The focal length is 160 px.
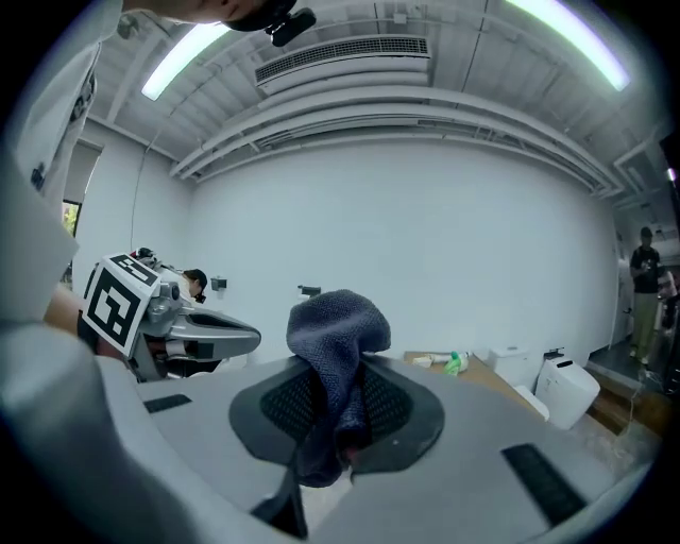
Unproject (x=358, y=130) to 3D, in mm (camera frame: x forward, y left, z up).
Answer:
(1199, -156, 1326)

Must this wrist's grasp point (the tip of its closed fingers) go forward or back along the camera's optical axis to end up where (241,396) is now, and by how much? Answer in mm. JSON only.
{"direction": "back", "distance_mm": 62}

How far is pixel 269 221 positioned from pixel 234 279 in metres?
0.716

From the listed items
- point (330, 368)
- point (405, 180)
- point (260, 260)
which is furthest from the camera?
point (260, 260)

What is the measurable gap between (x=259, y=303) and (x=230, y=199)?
127.3 cm

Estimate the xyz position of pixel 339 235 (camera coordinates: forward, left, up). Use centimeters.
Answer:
(125.8, 1.9, 29.8)

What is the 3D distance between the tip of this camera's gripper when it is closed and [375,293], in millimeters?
1114

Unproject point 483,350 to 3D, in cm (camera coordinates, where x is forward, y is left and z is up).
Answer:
(97.2, -115.1, -62.7)

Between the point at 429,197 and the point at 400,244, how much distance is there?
0.470 metres

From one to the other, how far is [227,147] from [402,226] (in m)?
1.899

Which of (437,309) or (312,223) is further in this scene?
(312,223)

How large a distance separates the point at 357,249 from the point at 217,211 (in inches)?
69.87

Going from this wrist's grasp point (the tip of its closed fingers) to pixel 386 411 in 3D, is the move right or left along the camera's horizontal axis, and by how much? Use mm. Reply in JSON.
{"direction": "right", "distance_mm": 30}

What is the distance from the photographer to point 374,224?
1.200 m

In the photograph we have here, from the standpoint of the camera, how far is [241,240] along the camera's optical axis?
148.6 centimetres

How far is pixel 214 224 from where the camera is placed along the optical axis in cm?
160.8

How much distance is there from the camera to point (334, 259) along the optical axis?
1.262 m

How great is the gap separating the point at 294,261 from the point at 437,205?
1.249m

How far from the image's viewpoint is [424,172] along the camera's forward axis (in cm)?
111.9

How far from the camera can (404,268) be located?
114.3 cm

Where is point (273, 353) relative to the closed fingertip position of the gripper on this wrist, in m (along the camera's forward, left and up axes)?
(1.264, 0.642, -0.714)

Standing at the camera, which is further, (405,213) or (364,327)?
(405,213)

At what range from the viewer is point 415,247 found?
112.8 centimetres

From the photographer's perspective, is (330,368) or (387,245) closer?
(330,368)

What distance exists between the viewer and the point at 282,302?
1356 millimetres

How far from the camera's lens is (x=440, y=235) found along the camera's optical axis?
1.089 metres

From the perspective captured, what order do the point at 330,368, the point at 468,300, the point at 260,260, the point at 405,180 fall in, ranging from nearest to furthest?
the point at 330,368
the point at 468,300
the point at 405,180
the point at 260,260
